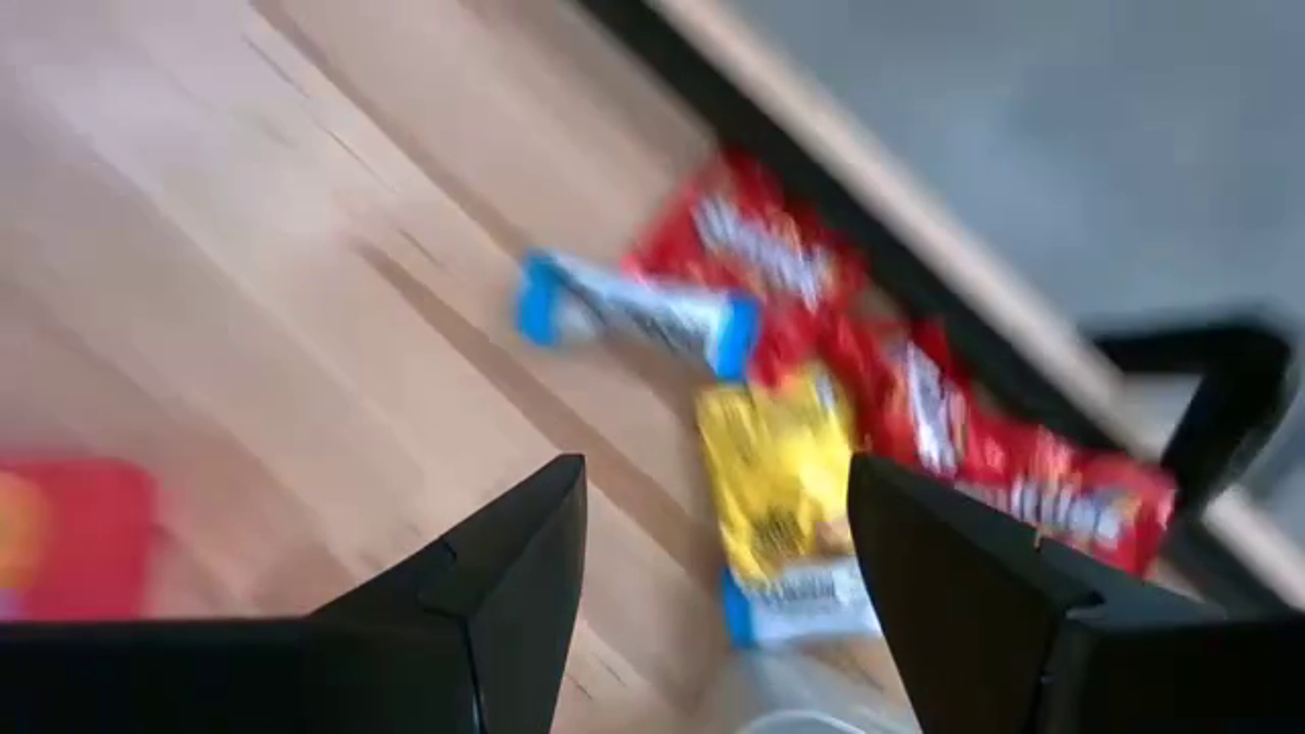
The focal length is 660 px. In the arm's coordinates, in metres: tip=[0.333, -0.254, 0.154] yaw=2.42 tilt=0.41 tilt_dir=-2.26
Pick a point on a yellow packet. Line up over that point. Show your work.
Yellow packet: at (779, 474)
Where the gripper would land: (697, 433)
Gap right in the picture ≈ 0.032 m
Gap up in the picture ≈ -0.015 m
Picture right, in the arm's axes = (cos(yaw), sin(yaw)) = (cos(2.42), sin(2.42)) = (-0.751, 0.661)
Picture up, in the arm's axes = (-sin(yaw), cos(yaw)) = (-0.661, -0.751)
Move = gap right × picture right + gap up × picture up = 0.032 × (-0.751, 0.661) + (-0.015) × (-0.661, -0.751) = (-0.014, 0.032) m
New position = tip + move = (0.333, -0.254) + (-0.014, 0.032) = (0.319, -0.222) m
Length of the move = √((-0.014)² + 0.032²) = 0.035 m
Lined up before the move (within 0.02 m)? 0.035 ≥ 0.02, so no
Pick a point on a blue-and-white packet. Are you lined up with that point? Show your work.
Blue-and-white packet: at (635, 312)
Where the gripper would land: (697, 433)
Gap right in the picture ≈ -0.025 m
Gap up in the picture ≈ 0.048 m
Picture right, in the arm's axes = (cos(yaw), sin(yaw)) = (cos(2.42), sin(2.42)) = (-0.751, 0.661)
Picture up, in the arm's axes = (-sin(yaw), cos(yaw)) = (-0.661, -0.751)
Move = gap right × picture right + gap up × picture up = -0.025 × (-0.751, 0.661) + 0.048 × (-0.661, -0.751) = (-0.013, -0.053) m
New position = tip + move = (0.333, -0.254) + (-0.013, -0.053) = (0.320, -0.307) m
Length of the move = √((-0.013)² + (-0.053)²) = 0.055 m
Lined up (within 0.02 m)? 0.055 ≥ 0.02, so no
